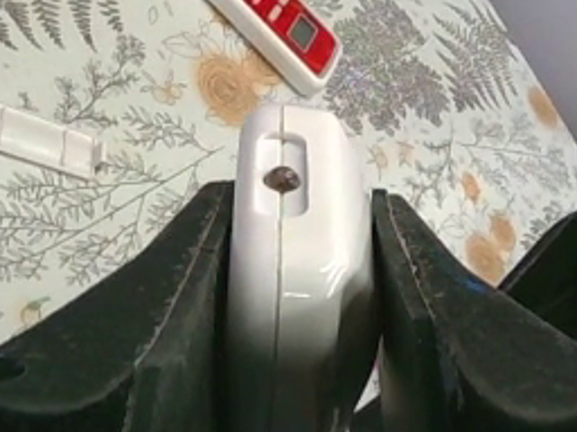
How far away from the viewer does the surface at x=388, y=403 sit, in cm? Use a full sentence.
From the lens, the surface at x=388, y=403 is about 10.9 centimetres away.
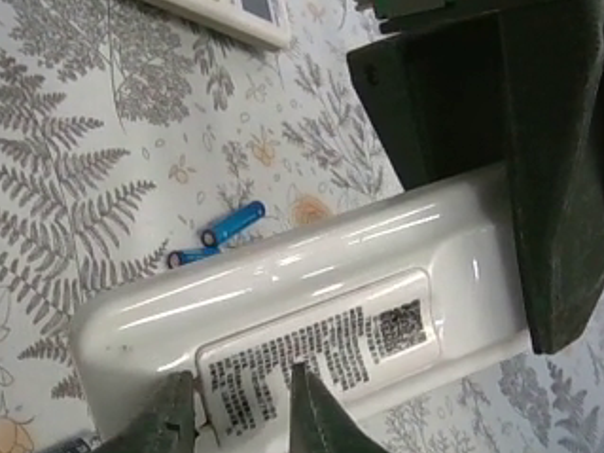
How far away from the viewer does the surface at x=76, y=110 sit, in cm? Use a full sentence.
From the lens, the surface at x=76, y=110 is about 34.1 centimetres away.
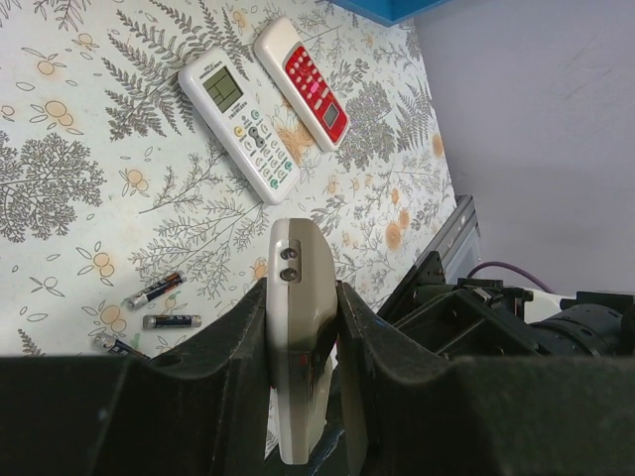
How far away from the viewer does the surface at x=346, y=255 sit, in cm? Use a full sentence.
From the lens, the surface at x=346, y=255 is about 45.1 centimetres away.
